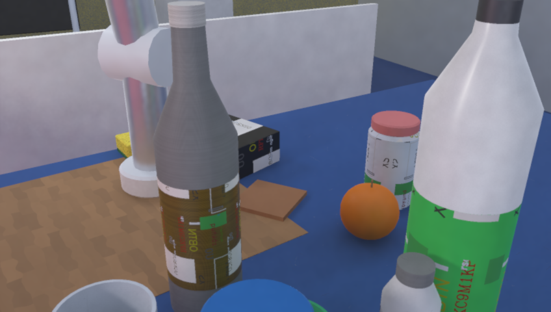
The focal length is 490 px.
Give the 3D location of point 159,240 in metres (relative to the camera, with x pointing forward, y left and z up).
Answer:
(0.619, 0.146, -0.106)

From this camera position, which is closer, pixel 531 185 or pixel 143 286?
pixel 143 286

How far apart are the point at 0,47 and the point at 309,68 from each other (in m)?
0.747

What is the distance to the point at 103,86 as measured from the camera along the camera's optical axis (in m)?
1.063

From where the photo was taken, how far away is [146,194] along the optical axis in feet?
2.324

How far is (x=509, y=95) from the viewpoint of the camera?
350 millimetres

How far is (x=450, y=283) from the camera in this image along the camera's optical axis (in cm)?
41.3

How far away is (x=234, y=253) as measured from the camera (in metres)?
0.476

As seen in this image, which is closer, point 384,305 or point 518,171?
point 518,171

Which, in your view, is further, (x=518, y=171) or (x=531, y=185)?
(x=531, y=185)

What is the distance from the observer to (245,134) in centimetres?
79.5

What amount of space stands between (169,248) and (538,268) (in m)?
0.420

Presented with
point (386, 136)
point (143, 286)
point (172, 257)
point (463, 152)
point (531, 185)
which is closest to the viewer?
point (463, 152)

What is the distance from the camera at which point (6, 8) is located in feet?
6.950

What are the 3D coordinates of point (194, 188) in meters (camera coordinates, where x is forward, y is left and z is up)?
(0.426, 0.070, -0.028)

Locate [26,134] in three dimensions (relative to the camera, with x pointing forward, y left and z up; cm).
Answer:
(101.1, 51.1, 4.3)

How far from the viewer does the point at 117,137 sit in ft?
2.790

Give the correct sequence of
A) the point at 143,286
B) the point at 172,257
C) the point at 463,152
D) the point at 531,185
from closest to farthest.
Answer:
1. the point at 463,152
2. the point at 143,286
3. the point at 172,257
4. the point at 531,185

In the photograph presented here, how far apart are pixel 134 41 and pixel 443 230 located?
0.447 metres

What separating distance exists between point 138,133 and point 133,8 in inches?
6.83

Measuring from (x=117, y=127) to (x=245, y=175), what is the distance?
46.7cm

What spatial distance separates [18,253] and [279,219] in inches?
12.76

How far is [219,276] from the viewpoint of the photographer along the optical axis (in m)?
0.471
